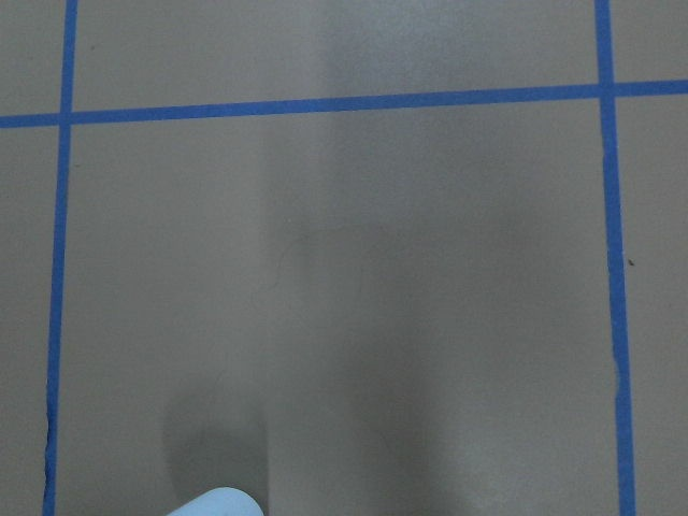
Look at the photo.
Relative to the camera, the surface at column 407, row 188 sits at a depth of 35.2 cm.
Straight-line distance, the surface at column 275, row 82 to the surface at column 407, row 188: 12.8 cm.
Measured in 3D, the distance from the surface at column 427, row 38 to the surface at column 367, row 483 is 31.7 cm.
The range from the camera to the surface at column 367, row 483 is 34.1 cm.
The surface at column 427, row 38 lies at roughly 35.7 cm from the camera.
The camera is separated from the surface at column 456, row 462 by 33.5 cm.
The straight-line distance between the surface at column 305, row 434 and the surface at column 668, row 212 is 28.8 cm.
